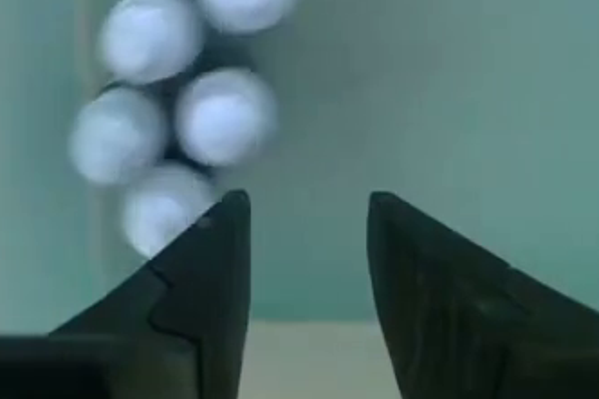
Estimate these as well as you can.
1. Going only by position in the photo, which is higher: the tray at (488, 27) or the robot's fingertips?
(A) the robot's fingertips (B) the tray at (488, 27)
(B)
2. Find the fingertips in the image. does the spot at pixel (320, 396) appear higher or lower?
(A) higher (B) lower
(B)
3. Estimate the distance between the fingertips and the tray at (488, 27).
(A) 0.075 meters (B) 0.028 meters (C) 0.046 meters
(A)
